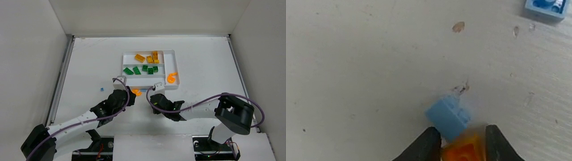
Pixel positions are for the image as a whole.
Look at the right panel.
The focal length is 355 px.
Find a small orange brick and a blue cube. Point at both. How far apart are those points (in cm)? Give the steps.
Small orange brick: pixel (463, 159), depth ≈ 14.6 cm
Blue cube: pixel (448, 115), depth ≈ 13.9 cm
Offset in the image plane ≈ 2.0 cm
Depth offset = 14.6 - 13.9 = 0.7 cm
Distance = √(offset in the image plane² + depth offset²) = √(2.0² + 0.7²) = 2.1 cm
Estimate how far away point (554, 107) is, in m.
0.148
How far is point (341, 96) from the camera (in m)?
0.159
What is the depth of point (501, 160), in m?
0.102
